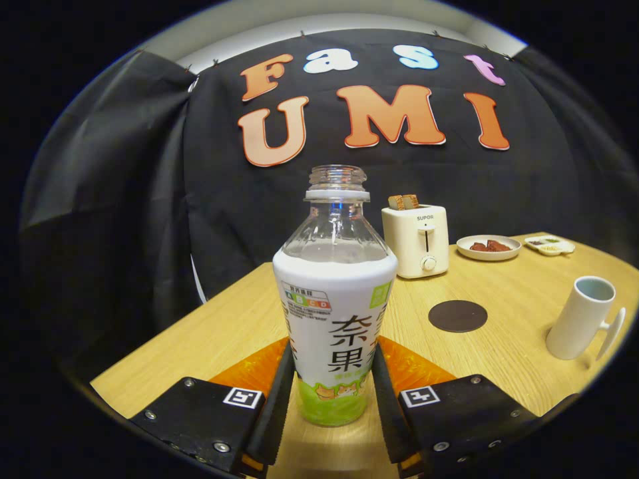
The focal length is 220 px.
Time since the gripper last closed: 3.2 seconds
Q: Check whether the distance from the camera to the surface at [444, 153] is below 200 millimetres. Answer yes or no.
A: no
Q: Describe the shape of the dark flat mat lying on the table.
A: Round and flat
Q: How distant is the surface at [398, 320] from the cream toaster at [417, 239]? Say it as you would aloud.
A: one hundred eighty millimetres
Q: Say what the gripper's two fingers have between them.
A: A clear plastic bottle
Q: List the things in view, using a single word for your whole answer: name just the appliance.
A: Toaster
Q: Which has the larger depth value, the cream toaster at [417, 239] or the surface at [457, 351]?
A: the cream toaster at [417, 239]
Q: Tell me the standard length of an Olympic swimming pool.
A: An Olympic swimming pool is 50 metres long.
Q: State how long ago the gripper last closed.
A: The gripper last closed 3.2 seconds ago.
